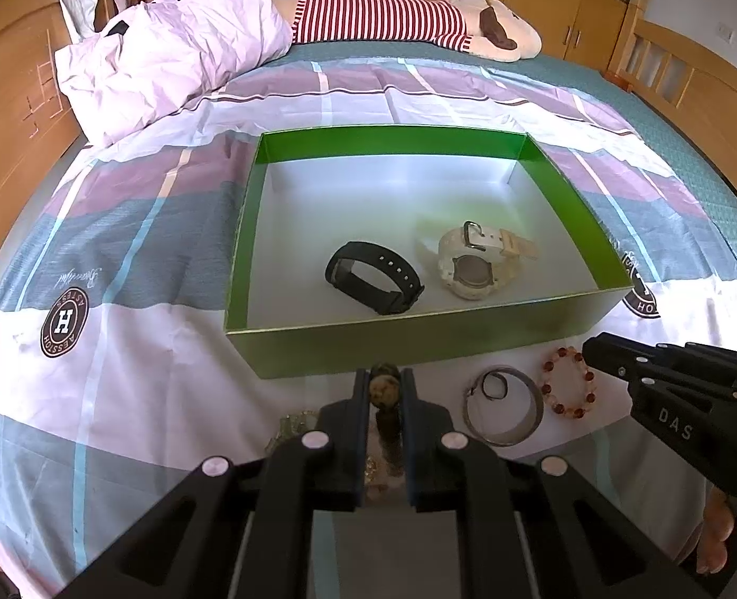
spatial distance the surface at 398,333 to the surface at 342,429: 9.6cm
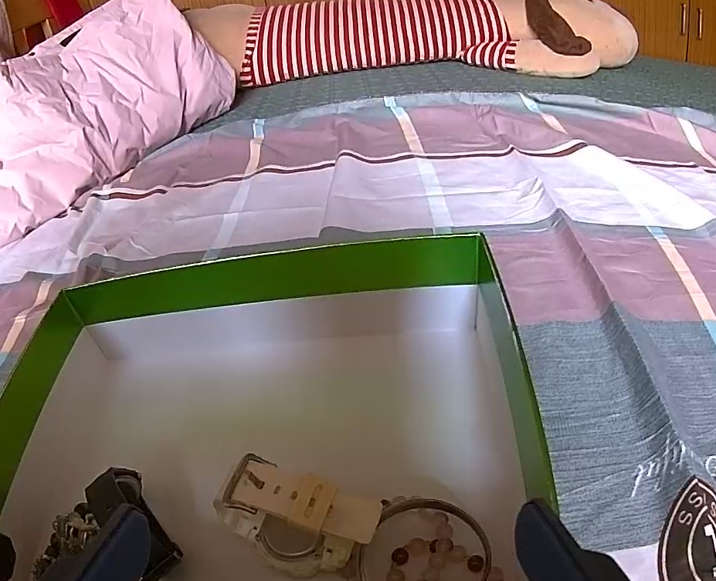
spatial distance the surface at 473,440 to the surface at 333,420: 7.9cm
